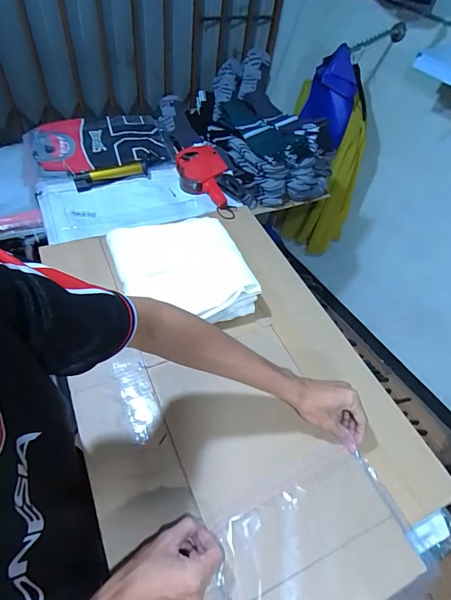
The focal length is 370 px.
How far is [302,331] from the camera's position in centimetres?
73.4

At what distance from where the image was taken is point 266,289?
0.803 m

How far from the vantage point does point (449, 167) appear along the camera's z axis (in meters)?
1.517

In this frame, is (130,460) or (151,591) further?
(130,460)

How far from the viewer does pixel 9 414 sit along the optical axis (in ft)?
1.027

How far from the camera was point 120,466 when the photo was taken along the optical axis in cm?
54.8

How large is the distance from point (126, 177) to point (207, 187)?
0.214 meters

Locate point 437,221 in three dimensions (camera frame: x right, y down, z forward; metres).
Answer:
(0.952, -0.354, 1.667)

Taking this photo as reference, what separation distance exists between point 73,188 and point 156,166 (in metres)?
0.232

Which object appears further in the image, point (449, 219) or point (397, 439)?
point (449, 219)

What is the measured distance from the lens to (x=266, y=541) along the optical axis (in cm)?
49.4

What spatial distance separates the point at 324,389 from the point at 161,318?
0.278m

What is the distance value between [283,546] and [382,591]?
132mm

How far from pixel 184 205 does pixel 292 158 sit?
0.398 m

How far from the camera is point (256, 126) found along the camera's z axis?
4.012 ft

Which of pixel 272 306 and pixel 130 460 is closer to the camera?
pixel 130 460

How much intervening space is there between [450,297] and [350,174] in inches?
29.27

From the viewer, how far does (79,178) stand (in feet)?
3.079

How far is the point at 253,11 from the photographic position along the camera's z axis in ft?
6.799

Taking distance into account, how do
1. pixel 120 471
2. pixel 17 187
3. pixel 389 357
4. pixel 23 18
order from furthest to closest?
pixel 389 357 → pixel 23 18 → pixel 17 187 → pixel 120 471

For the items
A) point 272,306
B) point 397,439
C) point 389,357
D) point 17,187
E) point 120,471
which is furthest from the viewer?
point 389,357

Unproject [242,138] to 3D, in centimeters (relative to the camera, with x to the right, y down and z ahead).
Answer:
(5.3, -51.0, 117.5)

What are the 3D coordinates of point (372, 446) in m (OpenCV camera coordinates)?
(0.237, 0.237, 0.601)
